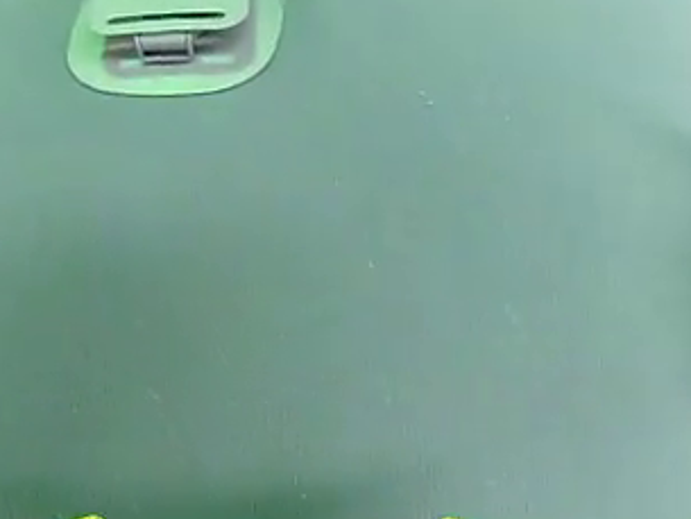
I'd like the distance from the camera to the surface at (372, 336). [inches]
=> It's roughly 6 in from the lens.
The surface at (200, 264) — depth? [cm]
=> That's 14 cm.
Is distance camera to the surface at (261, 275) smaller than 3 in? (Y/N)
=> N.
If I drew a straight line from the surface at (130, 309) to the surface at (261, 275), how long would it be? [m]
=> Best guess: 0.04 m.
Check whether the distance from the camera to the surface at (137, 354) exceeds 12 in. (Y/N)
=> N.
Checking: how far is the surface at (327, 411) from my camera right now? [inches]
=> Depth: 5 in.
